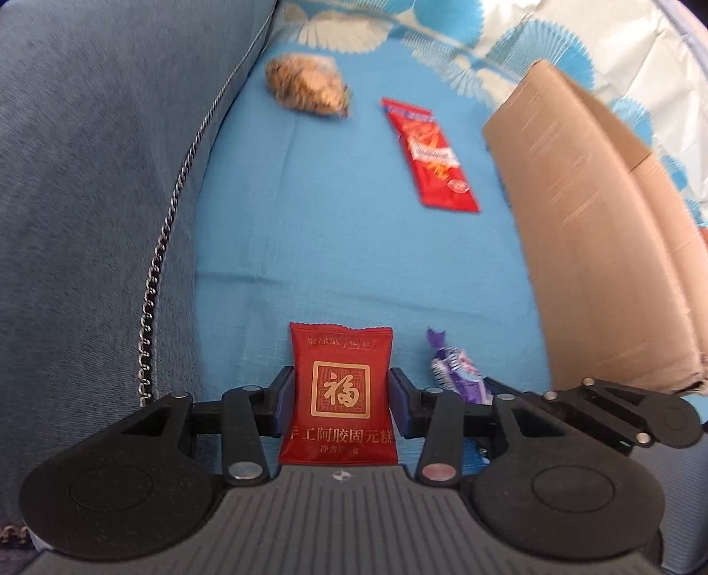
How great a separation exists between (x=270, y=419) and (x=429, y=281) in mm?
161

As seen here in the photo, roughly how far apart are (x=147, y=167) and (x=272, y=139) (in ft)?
0.490

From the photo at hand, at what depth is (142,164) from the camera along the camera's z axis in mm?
110

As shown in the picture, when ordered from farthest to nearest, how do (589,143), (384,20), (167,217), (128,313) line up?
(384,20) > (589,143) > (167,217) > (128,313)

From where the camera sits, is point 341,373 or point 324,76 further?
point 324,76

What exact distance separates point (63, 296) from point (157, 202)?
3.01 inches

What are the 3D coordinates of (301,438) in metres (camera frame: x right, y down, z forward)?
(-0.018, 0.060, 0.130)

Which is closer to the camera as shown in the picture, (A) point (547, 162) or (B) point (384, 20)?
(A) point (547, 162)

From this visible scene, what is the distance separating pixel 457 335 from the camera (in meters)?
0.213

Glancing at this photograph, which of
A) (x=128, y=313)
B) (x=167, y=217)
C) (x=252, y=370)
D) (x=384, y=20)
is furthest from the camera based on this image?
(x=384, y=20)

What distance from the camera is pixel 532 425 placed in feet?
0.252

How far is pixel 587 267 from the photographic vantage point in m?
0.198

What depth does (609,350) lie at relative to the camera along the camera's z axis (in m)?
0.172

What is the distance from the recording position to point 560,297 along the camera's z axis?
0.738ft

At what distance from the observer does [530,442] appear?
0.064 metres

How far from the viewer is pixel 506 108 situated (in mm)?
296

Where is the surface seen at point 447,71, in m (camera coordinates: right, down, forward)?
(0.157, -0.340, 0.397)

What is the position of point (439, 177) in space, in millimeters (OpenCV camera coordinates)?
(84, -104, 268)

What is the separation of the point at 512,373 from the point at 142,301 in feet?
0.772

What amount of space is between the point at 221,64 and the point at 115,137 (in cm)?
14.8

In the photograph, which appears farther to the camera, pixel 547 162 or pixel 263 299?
pixel 547 162

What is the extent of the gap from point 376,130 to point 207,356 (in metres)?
0.242

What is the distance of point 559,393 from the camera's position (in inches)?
5.85
